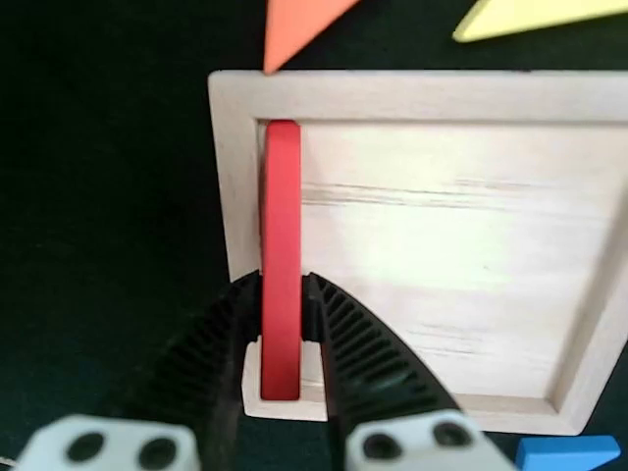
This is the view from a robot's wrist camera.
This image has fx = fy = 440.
depth to the square wooden tray at pixel (413, 97) = 118 millimetres.
point (192, 289) observed depth = 152 millimetres.
point (133, 439) depth (from camera) = 74 millimetres.
point (515, 407) camera depth = 169 millimetres.
nearer to lens (point (599, 173) / point (33, 293)) = Point (599, 173).
the square wooden tray at pixel (413, 97) to point (33, 293) dist = 142 millimetres.
